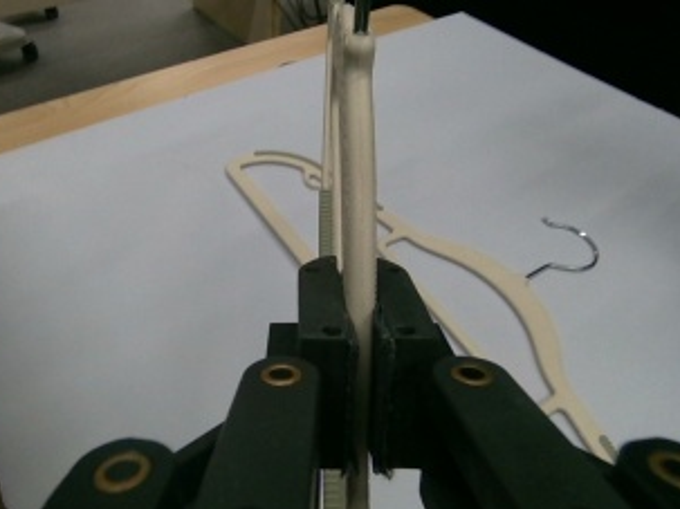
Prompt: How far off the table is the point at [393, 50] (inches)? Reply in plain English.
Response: It's 0.0 inches up.

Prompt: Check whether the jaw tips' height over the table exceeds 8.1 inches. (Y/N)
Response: N

